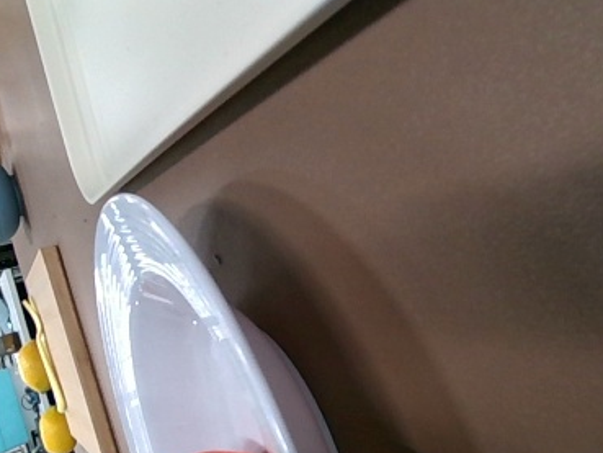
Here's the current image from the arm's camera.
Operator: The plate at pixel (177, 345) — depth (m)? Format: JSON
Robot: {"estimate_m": 0.271}
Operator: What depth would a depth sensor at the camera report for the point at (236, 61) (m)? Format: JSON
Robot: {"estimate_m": 0.191}
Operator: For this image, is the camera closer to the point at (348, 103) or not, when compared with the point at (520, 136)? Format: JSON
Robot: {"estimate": false}
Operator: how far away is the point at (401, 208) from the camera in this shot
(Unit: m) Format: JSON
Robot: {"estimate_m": 0.142}
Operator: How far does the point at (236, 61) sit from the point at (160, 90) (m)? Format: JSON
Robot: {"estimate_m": 0.072}
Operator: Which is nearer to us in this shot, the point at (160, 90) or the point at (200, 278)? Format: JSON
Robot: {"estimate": "point at (200, 278)"}
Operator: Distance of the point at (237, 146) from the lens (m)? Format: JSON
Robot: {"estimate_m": 0.212}
